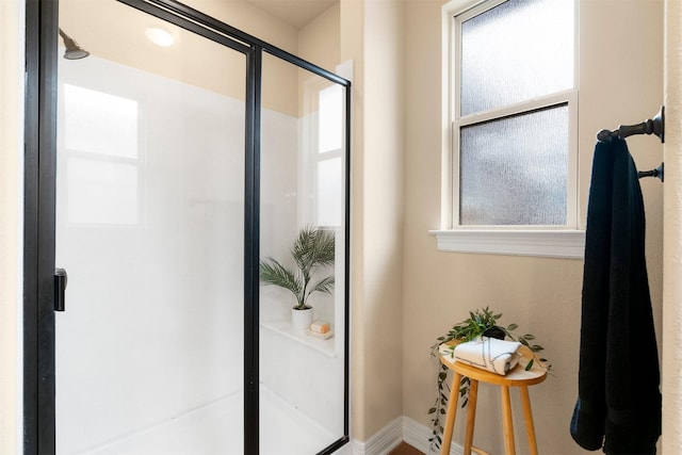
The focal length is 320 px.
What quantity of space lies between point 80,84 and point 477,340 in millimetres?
1829

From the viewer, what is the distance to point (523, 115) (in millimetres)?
1364

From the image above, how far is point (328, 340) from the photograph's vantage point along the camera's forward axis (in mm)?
1556

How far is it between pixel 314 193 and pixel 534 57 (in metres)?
1.11

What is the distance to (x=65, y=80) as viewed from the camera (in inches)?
49.0

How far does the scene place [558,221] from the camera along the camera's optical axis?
1.27m

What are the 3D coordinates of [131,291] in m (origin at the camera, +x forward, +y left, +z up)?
(1.50, 0.98, -0.30)

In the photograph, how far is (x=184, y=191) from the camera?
1594 mm

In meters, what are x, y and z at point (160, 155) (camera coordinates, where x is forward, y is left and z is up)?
(1.54, 0.87, 0.35)

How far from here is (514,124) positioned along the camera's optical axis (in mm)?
1393

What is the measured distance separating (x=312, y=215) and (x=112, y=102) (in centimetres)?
101

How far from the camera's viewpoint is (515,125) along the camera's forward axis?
139 cm

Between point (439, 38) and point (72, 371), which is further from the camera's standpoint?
point (439, 38)

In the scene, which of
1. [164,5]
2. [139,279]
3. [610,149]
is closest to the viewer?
[610,149]

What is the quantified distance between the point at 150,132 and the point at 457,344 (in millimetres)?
1623

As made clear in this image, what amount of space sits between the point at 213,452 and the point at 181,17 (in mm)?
1771

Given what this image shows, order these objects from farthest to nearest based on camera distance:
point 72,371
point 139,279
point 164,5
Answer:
1. point 139,279
2. point 72,371
3. point 164,5

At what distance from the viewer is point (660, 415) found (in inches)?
30.3

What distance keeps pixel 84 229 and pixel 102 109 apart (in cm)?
52

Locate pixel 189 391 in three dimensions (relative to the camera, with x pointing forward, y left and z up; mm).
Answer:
(1651, 785, -848)

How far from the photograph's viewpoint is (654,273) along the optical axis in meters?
1.02

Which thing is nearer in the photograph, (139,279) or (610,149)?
(610,149)

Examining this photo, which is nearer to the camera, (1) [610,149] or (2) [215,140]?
(1) [610,149]
